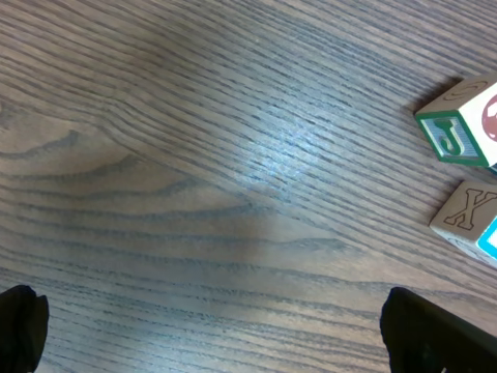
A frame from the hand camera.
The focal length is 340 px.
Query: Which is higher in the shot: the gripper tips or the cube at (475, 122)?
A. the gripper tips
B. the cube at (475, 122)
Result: B
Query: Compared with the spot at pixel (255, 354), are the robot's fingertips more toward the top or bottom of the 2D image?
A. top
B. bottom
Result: A
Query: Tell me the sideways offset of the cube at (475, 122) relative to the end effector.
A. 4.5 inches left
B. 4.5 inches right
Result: B
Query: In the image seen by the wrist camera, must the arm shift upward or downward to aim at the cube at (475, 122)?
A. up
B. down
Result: A
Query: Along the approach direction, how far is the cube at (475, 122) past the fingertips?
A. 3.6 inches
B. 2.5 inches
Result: B
